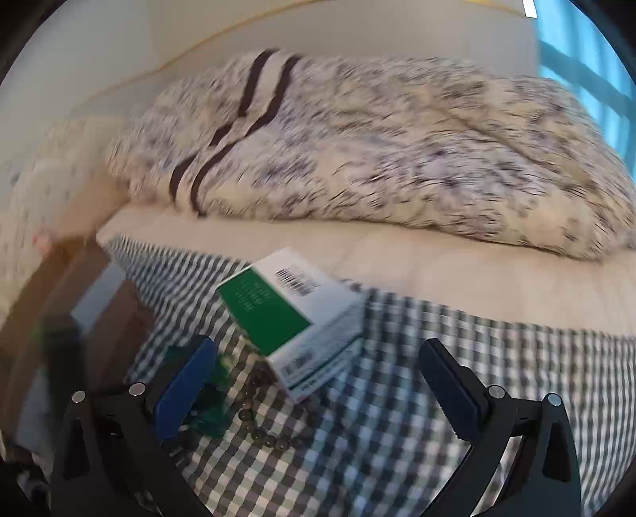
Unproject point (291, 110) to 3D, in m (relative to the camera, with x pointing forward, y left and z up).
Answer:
(0.583, 0.073, 0.439)

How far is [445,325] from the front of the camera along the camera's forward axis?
8.07 inches

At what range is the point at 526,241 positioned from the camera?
0.775 feet

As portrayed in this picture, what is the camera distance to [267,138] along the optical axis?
500mm

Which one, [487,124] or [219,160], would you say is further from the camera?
[219,160]

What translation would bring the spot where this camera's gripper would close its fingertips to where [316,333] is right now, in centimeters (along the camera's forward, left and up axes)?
(2.3, 0.2, -0.6)

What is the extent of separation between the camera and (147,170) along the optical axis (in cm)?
59.7

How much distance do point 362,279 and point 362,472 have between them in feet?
0.659

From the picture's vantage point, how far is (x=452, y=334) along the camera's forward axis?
19.7 cm

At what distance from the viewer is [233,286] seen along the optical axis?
0.615ft

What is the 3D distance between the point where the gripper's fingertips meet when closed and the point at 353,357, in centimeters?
9.6

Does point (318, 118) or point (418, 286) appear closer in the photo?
point (418, 286)

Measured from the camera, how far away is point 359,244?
320mm

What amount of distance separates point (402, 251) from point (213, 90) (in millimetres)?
741

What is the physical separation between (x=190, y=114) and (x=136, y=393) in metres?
0.854

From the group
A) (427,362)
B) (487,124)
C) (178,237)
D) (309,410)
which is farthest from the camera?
(178,237)

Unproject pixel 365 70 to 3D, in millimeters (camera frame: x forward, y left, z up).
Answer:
(504, -131, 540)

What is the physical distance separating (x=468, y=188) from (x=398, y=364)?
23.0cm

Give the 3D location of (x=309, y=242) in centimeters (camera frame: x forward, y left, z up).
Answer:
(34.2, 1.2, 3.5)

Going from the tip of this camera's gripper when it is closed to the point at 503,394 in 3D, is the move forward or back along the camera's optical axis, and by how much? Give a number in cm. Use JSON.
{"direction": "back", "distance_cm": 7.1}

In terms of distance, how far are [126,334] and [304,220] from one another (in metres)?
0.308

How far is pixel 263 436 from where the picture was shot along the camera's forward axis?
0.557 feet

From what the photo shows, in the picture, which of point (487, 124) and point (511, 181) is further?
point (487, 124)

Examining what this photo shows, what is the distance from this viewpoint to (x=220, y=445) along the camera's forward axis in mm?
164

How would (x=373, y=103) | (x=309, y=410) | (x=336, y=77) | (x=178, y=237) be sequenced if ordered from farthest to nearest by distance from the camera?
(x=336, y=77) > (x=373, y=103) > (x=178, y=237) > (x=309, y=410)

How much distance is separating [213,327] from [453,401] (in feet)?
0.840

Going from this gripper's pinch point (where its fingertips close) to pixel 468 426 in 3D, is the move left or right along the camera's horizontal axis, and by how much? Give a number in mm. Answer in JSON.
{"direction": "right", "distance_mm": 49}
